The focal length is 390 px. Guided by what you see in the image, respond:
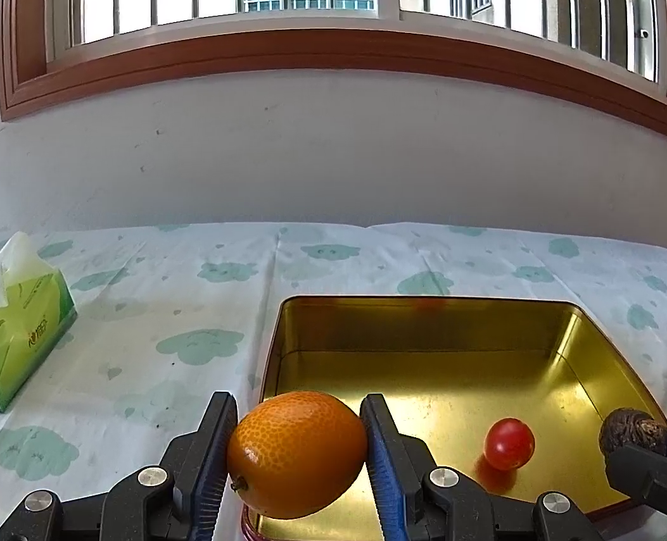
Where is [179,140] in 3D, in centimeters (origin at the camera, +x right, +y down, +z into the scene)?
(-25.4, -22.5, 59.6)

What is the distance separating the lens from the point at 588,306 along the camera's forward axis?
36.5 centimetres

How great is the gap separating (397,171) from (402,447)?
0.58 meters

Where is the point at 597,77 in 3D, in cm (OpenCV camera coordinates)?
(48.7, -36.0, 52.6)

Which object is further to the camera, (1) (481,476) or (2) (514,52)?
(2) (514,52)

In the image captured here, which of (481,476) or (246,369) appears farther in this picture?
(246,369)

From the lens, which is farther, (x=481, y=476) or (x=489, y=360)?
(x=489, y=360)

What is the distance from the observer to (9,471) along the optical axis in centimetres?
15.4

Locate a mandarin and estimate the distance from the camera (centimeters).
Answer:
(296, 453), 8.8 centimeters

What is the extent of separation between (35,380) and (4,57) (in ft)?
2.32

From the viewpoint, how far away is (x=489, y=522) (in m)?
0.06

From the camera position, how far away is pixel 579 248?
1.656ft

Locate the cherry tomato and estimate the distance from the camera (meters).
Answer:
(508,444), 0.183 meters

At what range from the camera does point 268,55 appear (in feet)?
1.76

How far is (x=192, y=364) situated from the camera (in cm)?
26.7

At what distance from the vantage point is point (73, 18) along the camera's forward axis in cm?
60.0

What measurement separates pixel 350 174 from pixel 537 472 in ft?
1.73

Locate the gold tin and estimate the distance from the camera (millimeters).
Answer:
[427,310], 275 millimeters

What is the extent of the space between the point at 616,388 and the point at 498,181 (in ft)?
1.60

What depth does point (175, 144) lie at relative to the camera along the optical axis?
59.9 centimetres
